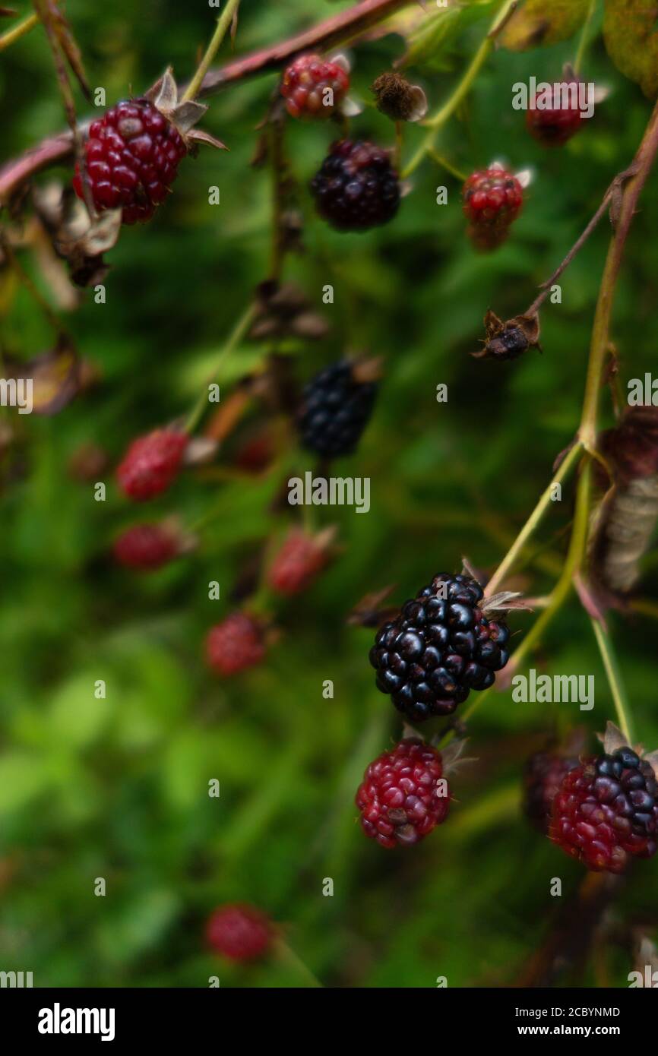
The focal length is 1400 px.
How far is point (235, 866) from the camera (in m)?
0.343
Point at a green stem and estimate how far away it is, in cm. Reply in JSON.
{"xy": [533, 520], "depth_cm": 20.0}
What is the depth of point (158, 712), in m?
0.346
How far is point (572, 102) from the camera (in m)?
0.237
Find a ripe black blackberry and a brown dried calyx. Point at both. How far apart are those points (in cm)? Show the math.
Ripe black blackberry: pixel (439, 649), depth ≈ 19.9 cm
Brown dried calyx: pixel (508, 337), depth ≈ 20.6 cm
Gap across the image ≈ 4.6 cm
Depth gap = 20.6 - 19.9 = 0.7 cm
Distance = sqrt(gap across the image^2 + depth gap^2) = sqrt(4.6^2 + 0.7^2) = 4.7 cm
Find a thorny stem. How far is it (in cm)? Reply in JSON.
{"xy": [219, 360], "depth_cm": 26.1}
